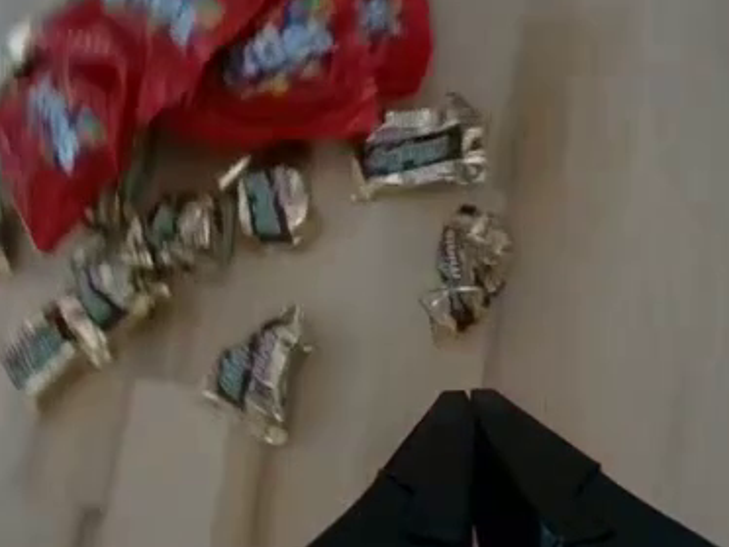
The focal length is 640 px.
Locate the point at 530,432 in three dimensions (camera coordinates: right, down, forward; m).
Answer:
(0.022, 0.021, 0.083)

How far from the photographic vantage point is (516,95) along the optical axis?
0.824ft

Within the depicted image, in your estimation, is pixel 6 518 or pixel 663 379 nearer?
pixel 663 379

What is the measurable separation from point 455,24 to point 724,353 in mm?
164

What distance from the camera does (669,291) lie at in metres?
0.229

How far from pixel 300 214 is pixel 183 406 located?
0.086m

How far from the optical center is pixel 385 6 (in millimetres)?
234

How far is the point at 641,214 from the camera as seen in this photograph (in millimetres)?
236

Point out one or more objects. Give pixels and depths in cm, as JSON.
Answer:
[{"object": "candy", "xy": [194, 69], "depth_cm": 21.8}]

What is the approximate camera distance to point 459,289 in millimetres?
237

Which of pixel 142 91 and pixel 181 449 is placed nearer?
pixel 142 91

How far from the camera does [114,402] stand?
9.82 inches

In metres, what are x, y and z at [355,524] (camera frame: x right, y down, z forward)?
(-0.001, 0.025, 0.062)

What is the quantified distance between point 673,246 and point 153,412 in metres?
0.207

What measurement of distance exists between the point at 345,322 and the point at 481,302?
5.2 centimetres

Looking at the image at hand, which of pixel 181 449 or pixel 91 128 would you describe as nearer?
pixel 91 128

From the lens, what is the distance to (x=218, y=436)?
241 mm

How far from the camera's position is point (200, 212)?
242 millimetres
